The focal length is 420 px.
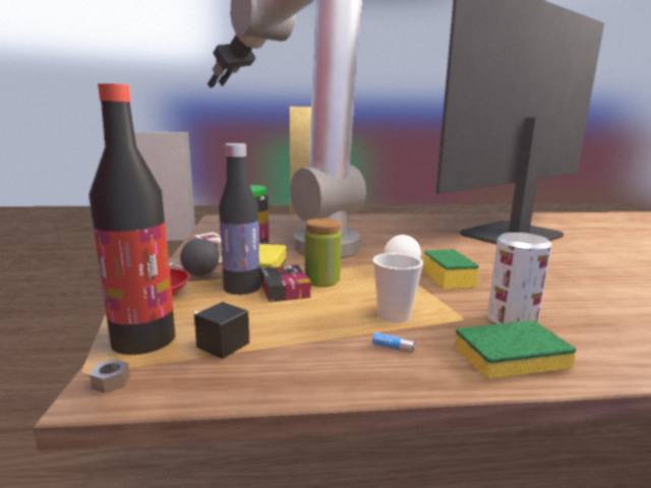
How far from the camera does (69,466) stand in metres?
1.276

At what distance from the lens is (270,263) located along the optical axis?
2.366 ft

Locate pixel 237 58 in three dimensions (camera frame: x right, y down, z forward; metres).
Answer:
(-0.227, -0.478, 1.090)

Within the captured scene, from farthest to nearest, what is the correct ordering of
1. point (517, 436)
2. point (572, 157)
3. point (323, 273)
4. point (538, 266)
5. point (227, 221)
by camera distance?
point (517, 436)
point (572, 157)
point (323, 273)
point (227, 221)
point (538, 266)

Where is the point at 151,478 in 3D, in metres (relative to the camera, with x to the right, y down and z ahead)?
(-0.510, 0.686, 1.237)

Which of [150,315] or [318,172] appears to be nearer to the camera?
[150,315]

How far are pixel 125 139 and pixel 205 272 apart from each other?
32.3 centimetres

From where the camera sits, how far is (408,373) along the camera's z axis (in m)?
0.470

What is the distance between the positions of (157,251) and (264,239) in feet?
1.433

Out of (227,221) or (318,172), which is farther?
(318,172)

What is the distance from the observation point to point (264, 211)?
900 mm

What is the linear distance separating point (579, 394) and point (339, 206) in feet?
1.710

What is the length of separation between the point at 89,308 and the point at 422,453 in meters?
1.904

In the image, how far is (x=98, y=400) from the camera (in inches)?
16.48

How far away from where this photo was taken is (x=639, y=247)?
37.86 inches

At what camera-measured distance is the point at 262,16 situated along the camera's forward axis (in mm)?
950

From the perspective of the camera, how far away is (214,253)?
0.730 m
